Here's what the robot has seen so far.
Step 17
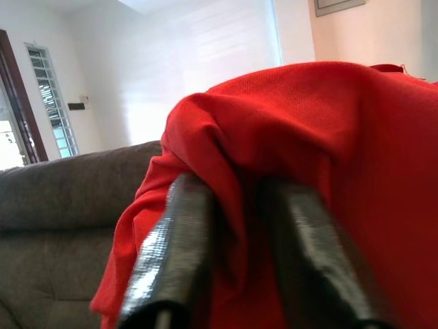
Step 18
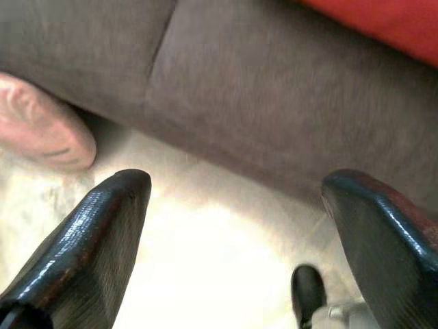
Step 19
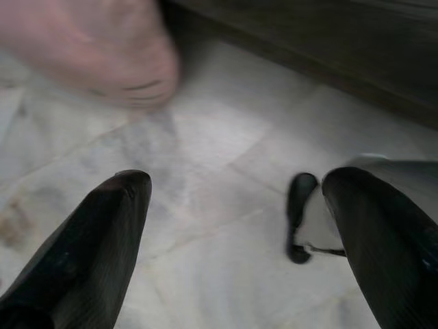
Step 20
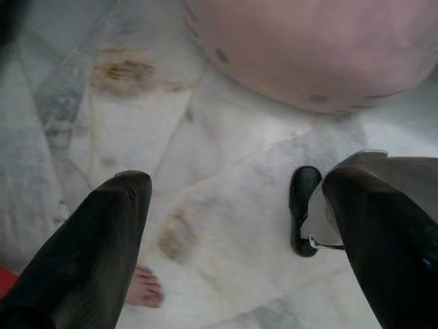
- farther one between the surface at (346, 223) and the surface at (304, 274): the surface at (304, 274)
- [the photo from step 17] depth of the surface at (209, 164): 79 mm
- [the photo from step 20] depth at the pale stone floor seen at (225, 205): 614 mm
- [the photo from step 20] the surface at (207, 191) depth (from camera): 619 mm
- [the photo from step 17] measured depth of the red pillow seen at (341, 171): 86 mm
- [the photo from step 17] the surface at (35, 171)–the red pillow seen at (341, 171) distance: 967 mm
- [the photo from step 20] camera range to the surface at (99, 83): 648 mm
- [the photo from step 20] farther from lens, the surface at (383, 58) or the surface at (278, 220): the surface at (278, 220)
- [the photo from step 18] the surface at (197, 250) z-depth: 670 mm
